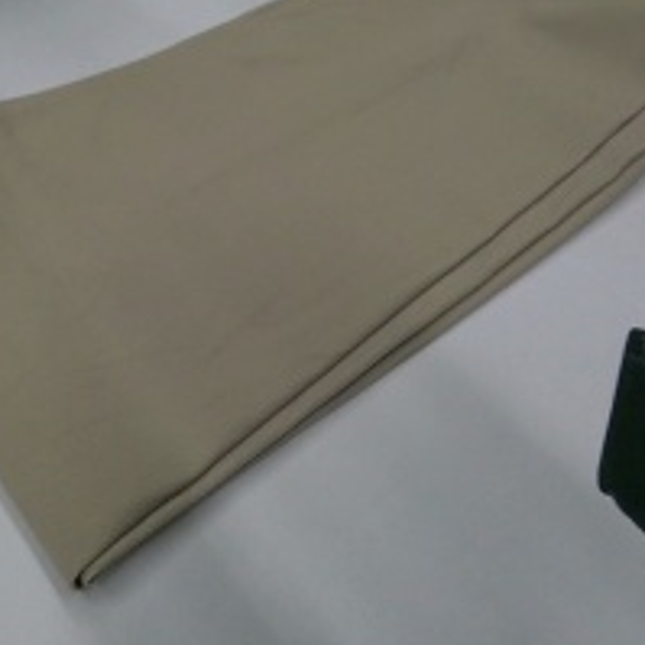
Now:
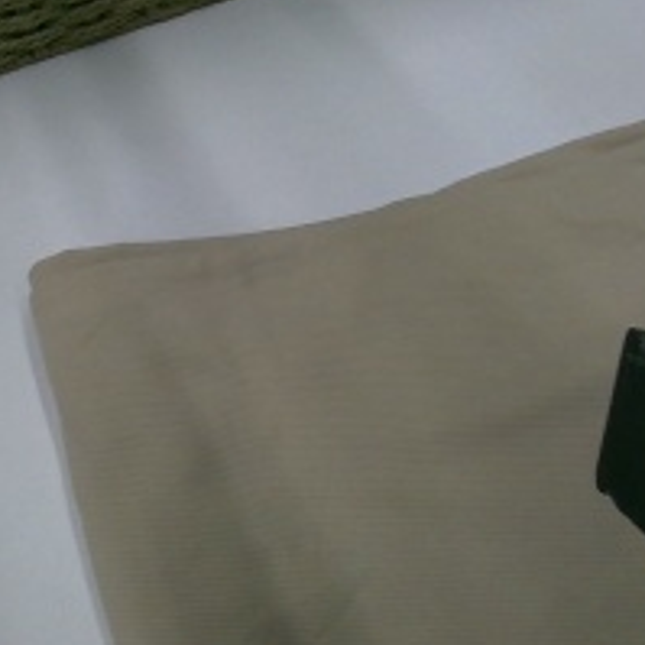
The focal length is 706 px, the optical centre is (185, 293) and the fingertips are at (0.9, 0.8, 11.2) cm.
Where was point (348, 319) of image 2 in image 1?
[85, 143]
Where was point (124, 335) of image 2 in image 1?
out of view
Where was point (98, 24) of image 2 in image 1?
out of view
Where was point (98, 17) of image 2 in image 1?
out of view
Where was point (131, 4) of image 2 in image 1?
out of view
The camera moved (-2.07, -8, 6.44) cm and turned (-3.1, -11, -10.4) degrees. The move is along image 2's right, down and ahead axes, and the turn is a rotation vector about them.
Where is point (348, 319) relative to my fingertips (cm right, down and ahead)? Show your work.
In image 1: (85, 143)
Lens distortion: small
With the camera's turn undone = (85, 143) rotated by (3.1, 11, 10.4) degrees = (253, 100)
Parallax in y = 100 - 319 = -219 px
Pixels from centre = 100 - 293 = -193 px
Depth = (focal length * move down - pixels from centre * move ahead) / parallax = (706 * (-8) - (-193) * 6.44) / (-219) = (-5648 - (-1242.92)) / (-219) = -4405.08 / (-219) = 20.1 cm
Right of the camera = (x - centre x) * depth / focal length = (348 - 185) * 20.1 / 706 = 4.6 cm
Down from the camera = (y - centre y) * depth / focal length = (319 - 293) * 20.1 / 706 = 0.7 cm
Offset = (right, down, depth) - fingertips = (4.6, 0.7, 20.1) - (0.9, 0.8, 11.2) = (3.7, -0.1, 8.9) cm
Is that point where the fingertips would close? no
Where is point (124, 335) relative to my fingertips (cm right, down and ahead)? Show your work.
In image 1: out of view, so can't triangulate
Depth ≈ 20.5 cm
Right of the camera = (x - centre x) * depth / focal length = (124 - 185) * 20.5 / 706 = -1.8 cm
Down from the camera = (y - centre y) * depth / focal length = (335 - 293) * 20.5 / 706 = 1.2 cm
Offset = (right, down, depth) - fingertips = (-1.8, 1.2, 20.5) - (0.9, 0.8, 11.2) = (-2.7, 0.4, 9.3) cm
Is that point where the fingertips would close? no
